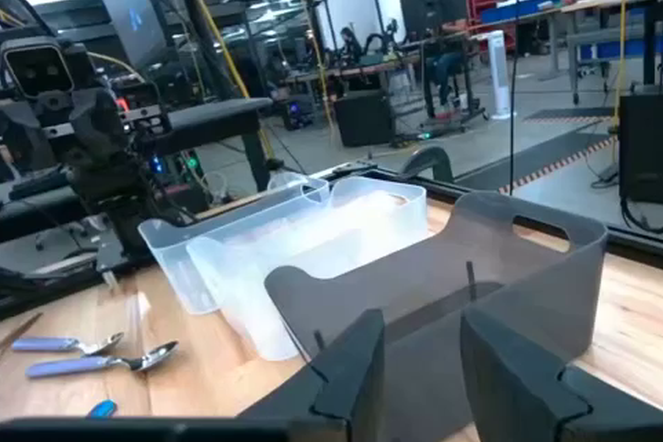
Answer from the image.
Prompt: Does reaching the pale blue handle at 83,364 mean moving the hand left or right?
Response: Left.

Prompt: I need the approach-axis distance from the fingertips to the pale blue handle at 83,364.
Response: ~238 millimetres.

Prompt: Up or down, in the image from the gripper's camera, to point the fingers at the pale blue handle at 83,364?
Response: Down.

